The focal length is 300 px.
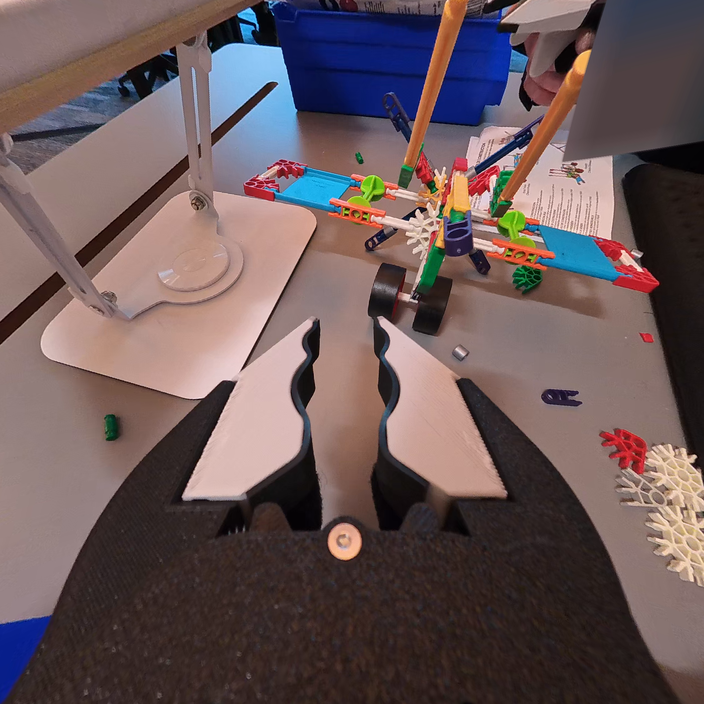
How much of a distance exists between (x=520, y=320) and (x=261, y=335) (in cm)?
21.5

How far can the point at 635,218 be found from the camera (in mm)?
303

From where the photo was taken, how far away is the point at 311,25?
351 mm

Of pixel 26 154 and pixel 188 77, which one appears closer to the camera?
pixel 188 77

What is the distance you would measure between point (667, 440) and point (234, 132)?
1.832 ft

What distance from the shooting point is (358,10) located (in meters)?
0.333

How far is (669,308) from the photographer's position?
23.8 centimetres

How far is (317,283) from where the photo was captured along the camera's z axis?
26.8 centimetres

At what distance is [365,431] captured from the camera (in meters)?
0.200

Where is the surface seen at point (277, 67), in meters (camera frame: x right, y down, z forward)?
(-0.133, -0.506, 0.525)

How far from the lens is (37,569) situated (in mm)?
162

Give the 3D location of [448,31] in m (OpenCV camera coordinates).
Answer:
(0.029, -0.095, 0.087)

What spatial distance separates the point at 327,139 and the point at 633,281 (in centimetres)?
38.7

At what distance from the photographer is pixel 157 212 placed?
12.57 inches

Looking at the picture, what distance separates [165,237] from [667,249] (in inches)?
18.39

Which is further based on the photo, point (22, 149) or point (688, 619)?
point (22, 149)

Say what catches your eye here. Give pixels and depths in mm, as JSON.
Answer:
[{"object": "tilted board", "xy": [76, 41], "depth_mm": 112}, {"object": "small green peg", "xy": [110, 427], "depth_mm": 195}, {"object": "toy model", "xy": [449, 224], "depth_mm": 108}, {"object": "purple clip", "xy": [560, 397], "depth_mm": 209}, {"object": "paper leaflet", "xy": [564, 198], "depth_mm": 303}, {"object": "white stand", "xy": [183, 274], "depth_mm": 258}]

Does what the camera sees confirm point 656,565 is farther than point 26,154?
No
